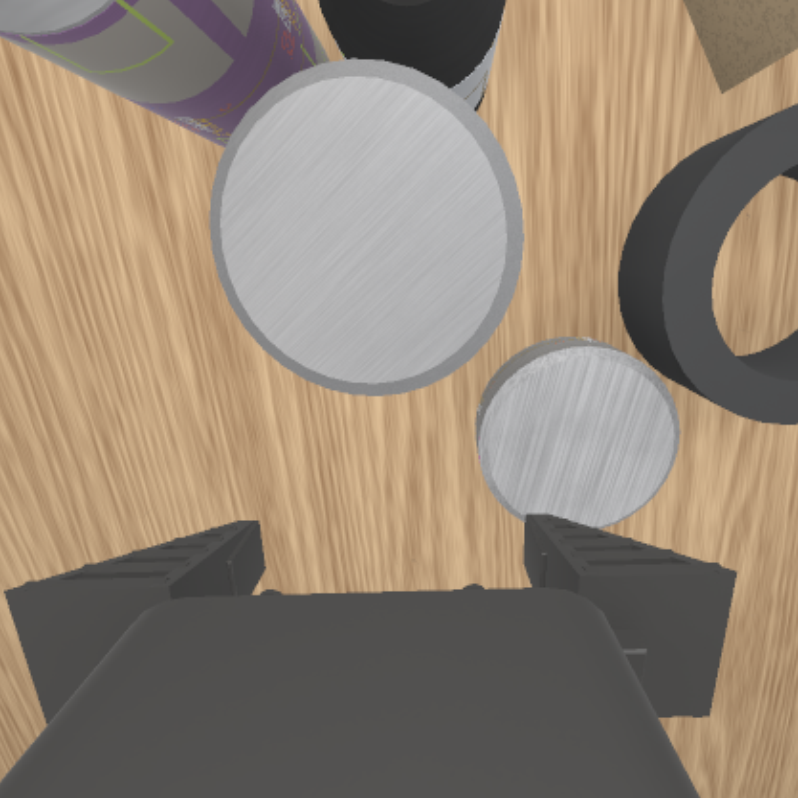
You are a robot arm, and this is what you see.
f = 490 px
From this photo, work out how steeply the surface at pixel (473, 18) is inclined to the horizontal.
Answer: 60 deg.
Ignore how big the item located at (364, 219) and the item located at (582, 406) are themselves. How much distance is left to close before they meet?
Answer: 3.2cm.
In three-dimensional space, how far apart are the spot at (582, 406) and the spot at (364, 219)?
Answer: 13.0cm.
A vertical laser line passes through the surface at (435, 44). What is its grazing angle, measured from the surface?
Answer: 30 deg.
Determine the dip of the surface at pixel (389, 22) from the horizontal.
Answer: 60 deg.
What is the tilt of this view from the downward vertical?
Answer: 17 deg.
